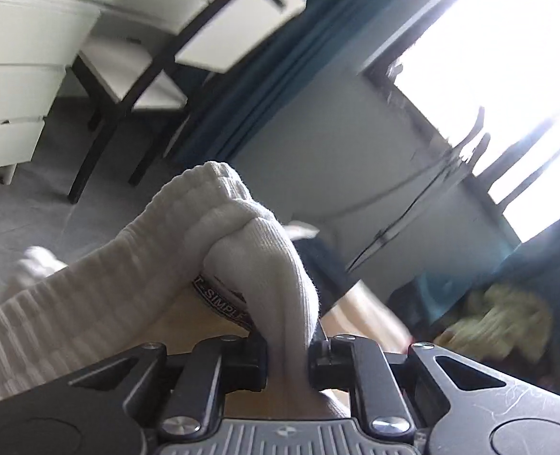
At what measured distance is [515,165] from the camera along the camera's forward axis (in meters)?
1.46

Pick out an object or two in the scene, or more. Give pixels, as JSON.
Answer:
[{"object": "white ribbed garment", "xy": [102, 286]}]

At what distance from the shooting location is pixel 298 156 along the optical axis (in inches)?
65.81

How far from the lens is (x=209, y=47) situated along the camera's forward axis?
95.6 centimetres

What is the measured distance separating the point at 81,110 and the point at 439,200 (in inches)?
67.64

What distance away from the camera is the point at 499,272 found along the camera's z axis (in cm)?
135.0

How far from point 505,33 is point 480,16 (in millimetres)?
150

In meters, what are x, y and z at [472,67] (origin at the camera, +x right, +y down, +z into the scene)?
(0.926, -0.780, 1.432)

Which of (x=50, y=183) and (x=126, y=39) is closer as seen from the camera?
(x=50, y=183)

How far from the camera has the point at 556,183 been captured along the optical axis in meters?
1.37

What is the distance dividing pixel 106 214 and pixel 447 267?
1.46 metres

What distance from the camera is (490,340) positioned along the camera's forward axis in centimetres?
111.1

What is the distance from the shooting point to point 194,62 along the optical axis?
98.5 centimetres

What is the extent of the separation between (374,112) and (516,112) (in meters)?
0.73

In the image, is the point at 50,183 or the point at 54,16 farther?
the point at 50,183

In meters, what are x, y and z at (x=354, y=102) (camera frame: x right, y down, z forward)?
(0.338, -0.571, 1.542)

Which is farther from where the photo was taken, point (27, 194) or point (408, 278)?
point (408, 278)

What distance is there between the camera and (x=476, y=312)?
1.28 metres
